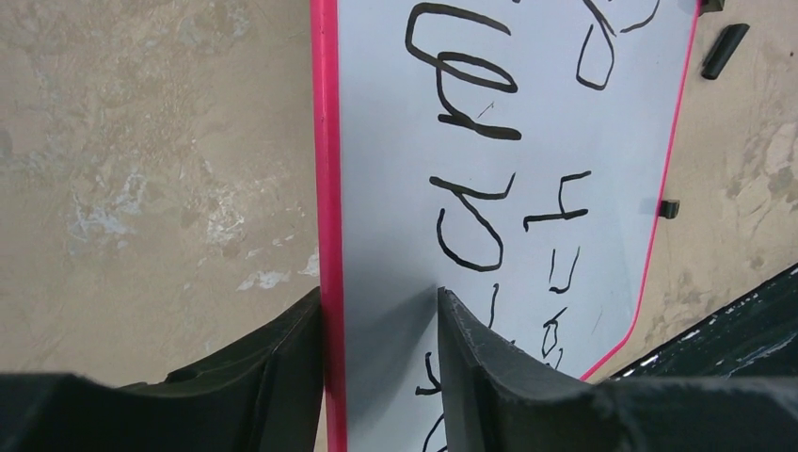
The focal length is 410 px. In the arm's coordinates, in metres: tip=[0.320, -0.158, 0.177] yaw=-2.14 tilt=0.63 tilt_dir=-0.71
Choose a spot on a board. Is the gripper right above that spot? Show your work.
Board: at (497, 104)
Going straight down, the gripper lands at: (383, 295)
Offset right in the image ~ 0.047 m
Offset up in the image ~ 0.070 m
Image right, in the arm's axes = (cos(yaw), sin(yaw)) = (cos(-2.14), sin(-2.14)) = (-0.539, -0.842)
Image up, in the arm's axes = (-sin(yaw), cos(yaw)) = (0.842, -0.539)
Move = offset right * image right + offset up * image up = 0.047 * (-0.539, -0.842) + 0.070 * (0.842, -0.539) = (0.034, -0.077) m
Goal = tip + move = (0.320, -0.158) + (0.034, -0.077) = (0.354, -0.235) m
Distance to move = sqrt(0.034**2 + (-0.077)**2) = 0.084 m
Lined up (within 0.02 m)? 0.084 >= 0.02, so no
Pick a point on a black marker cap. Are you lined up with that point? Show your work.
Black marker cap: at (732, 33)
Going straight down, the gripper lands at: (383, 295)
Offset right in the image ~ 0.275 m
Offset up in the image ~ 0.138 m
Image right, in the arm's axes = (cos(yaw), sin(yaw)) = (cos(-2.14), sin(-2.14)) = (-0.539, -0.842)
Image up, in the arm's axes = (-sin(yaw), cos(yaw)) = (0.842, -0.539)
Move = offset right * image right + offset up * image up = 0.275 * (-0.539, -0.842) + 0.138 * (0.842, -0.539) = (-0.032, -0.306) m
Goal = tip + move = (0.320, -0.158) + (-0.032, -0.306) = (0.288, -0.464) m
Distance to move = sqrt((-0.032)**2 + (-0.306)**2) = 0.308 m
Lined up (within 0.02 m)? 0.308 >= 0.02, so no
